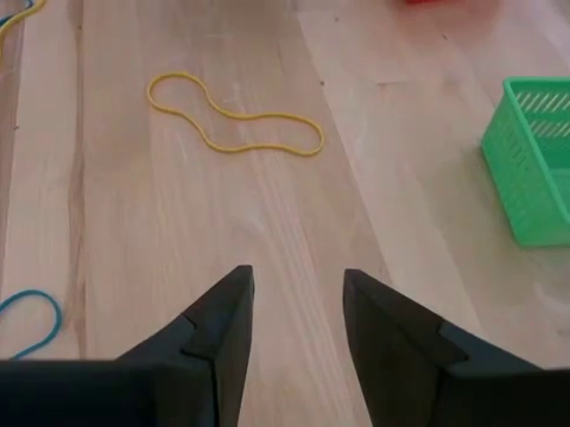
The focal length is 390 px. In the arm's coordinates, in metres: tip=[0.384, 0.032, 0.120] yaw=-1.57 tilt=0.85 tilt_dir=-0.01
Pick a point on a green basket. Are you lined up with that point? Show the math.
Green basket: pixel (563, 140)
Going straight down, the gripper lands at: (280, 351)
Gap right in the image ≈ 0.227 m
Gap up in the image ≈ 0.161 m
Image right, in the arm's axes = (cos(yaw), sin(yaw)) = (cos(-1.57), sin(-1.57)) = (0.001, -1.000)
Image up, in the arm's axes = (-sin(yaw), cos(yaw)) = (1.000, 0.001)
Move = gap right * image right + gap up * image up = 0.227 * (0.001, -1.000) + 0.161 * (1.000, 0.001) = (0.161, -0.227) m
New position = tip + move = (0.384, 0.032) + (0.161, -0.227) = (0.545, -0.195) m
Distance to move = sqrt(0.161^2 + (-0.227)^2) = 0.278 m
Lined up (within 0.02 m)? 0.278 >= 0.02, so no
